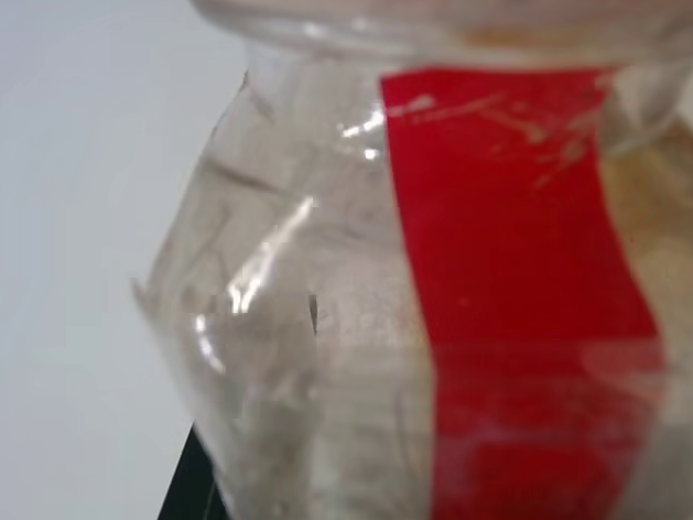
### What is the distance between the camera and the spot at pixel (x=256, y=459)? Tell me briefly.
Roughly 173 mm.

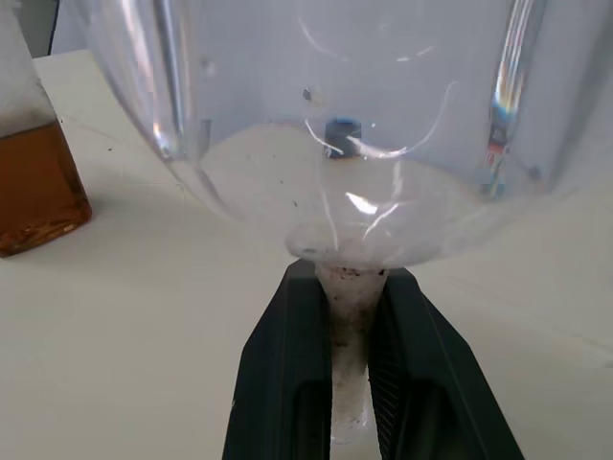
### What is the distance between the camera and the spot at pixel (x=59, y=172)? Tell me briefly.
Roughly 213 mm.

